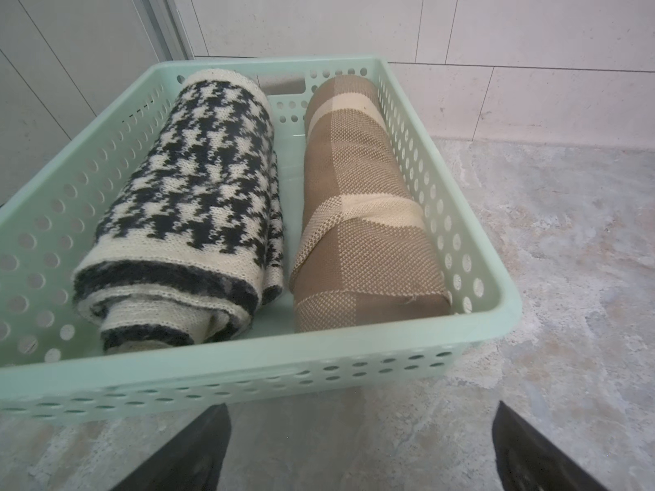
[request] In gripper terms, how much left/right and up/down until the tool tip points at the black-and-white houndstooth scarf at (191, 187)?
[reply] left by 0.111 m, then up by 0.044 m
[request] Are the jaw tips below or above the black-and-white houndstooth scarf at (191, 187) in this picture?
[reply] below
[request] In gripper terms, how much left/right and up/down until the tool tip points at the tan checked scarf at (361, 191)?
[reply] left by 0.001 m, then up by 0.041 m
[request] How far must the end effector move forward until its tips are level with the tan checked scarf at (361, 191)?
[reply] around 0.115 m
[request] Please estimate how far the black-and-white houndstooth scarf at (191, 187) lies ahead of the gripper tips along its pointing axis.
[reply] around 0.114 m
